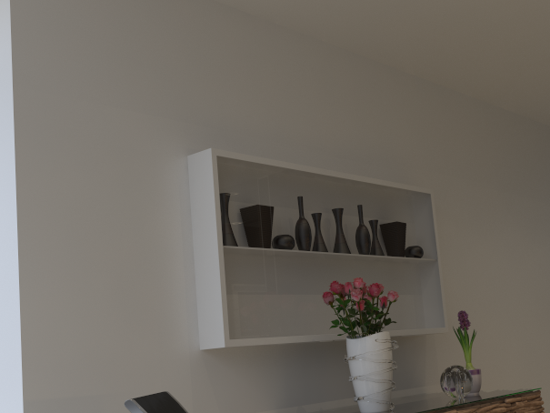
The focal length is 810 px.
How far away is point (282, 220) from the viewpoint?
405cm

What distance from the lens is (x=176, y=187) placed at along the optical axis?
12.5ft

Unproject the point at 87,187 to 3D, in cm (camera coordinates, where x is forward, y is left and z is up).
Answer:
(345, 79, 8)

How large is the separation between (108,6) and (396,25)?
1.78m

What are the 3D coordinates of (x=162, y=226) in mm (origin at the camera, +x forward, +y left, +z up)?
(3700, 511, -94)

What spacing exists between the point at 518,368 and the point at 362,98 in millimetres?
2446

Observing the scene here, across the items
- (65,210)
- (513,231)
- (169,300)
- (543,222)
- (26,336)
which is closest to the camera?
(26,336)

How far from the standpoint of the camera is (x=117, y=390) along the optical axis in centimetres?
336

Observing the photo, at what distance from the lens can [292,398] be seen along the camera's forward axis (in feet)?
13.5

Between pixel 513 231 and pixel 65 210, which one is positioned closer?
pixel 65 210

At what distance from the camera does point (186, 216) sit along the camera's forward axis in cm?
382

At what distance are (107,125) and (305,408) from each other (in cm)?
176

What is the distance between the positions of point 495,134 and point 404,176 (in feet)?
4.78

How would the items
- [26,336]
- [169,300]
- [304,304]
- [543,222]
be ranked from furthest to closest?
[543,222]
[304,304]
[169,300]
[26,336]

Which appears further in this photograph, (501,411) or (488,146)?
(488,146)

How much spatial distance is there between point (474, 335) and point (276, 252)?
1.35m

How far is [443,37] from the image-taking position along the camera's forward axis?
4.95 metres

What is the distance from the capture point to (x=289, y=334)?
12.9ft

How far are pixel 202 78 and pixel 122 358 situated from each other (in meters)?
1.46

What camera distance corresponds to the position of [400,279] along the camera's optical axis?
472 cm

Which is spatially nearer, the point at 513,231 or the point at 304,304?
the point at 304,304

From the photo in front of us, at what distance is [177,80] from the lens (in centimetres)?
394

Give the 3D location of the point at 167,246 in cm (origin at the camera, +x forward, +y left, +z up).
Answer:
(370, 49, -19)
